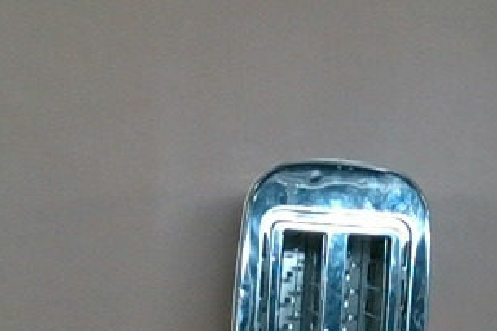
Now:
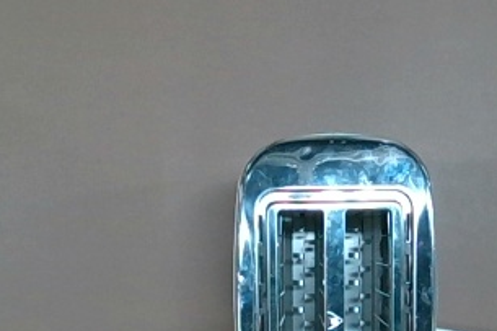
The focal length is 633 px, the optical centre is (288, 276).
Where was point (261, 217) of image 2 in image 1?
[266, 234]
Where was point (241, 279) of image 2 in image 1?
[243, 293]
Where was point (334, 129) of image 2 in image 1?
[337, 155]
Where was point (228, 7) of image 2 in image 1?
[236, 27]
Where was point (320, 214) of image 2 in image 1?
[321, 235]
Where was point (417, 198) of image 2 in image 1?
[416, 227]
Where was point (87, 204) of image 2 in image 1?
[79, 207]
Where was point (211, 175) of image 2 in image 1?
[206, 188]
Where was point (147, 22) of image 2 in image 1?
[155, 33]
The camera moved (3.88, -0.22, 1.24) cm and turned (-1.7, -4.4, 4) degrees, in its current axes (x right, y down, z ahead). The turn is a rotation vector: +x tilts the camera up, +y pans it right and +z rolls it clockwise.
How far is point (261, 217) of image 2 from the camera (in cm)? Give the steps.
In image 1: (266, 234)
Lens distortion: small
Without the rotation = (266, 234) rotated by (1.7, 4.4, -4) degrees = (311, 215)
Parallax in x = 311 - 261 = 50 px
Pixels from centre = 311 - 288 = 23 px
Depth = (focal length * move right - pixels from centre * move ahead) / parallax = (633 * 3.88 - 23 * 1.24) / 50 = (2456.04 - 28.52) / 50 = 2427.52 / 50 = 48.6 cm
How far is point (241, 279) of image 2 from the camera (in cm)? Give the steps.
In image 1: (243, 293)
Lens distortion: small
Without the rotation = (243, 293) rotated by (1.7, 4.4, -4) degrees = (292, 276)
Parallax in x = 292 - 241 = 51 px
Pixels from centre = 292 - 288 = 4 px
Depth = (focal length * move right - pixels from centre * move ahead) / parallax = (633 * 3.88 - 4 * 1.24) / 51 = (2456.04 - 4.96) / 51 = 2451.08 / 51 = 48.1 cm
